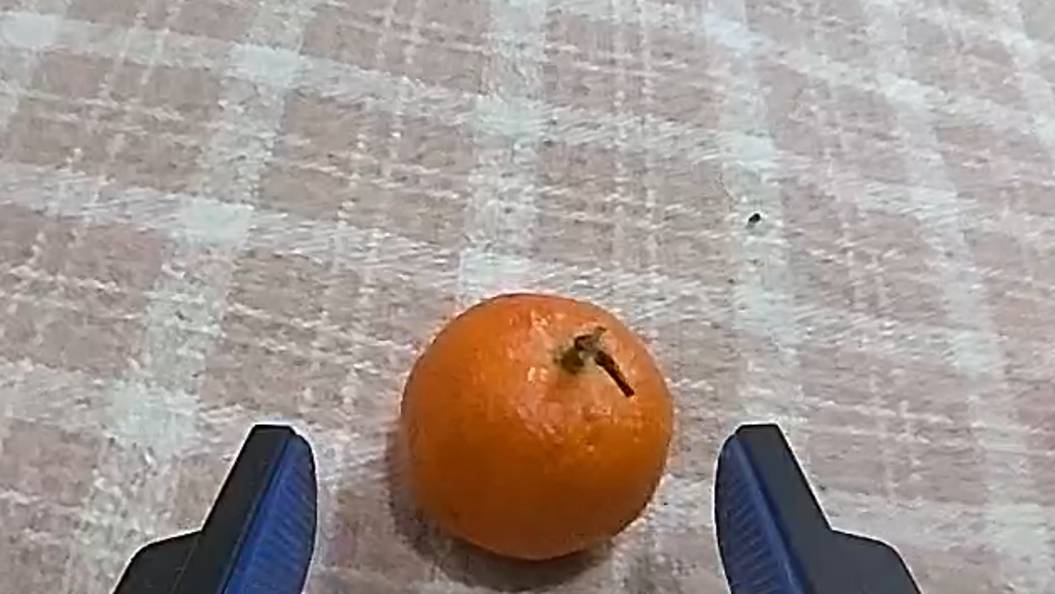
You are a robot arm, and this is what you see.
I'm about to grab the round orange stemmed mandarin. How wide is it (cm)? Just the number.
3.6
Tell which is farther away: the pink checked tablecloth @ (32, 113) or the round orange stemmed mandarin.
pink checked tablecloth
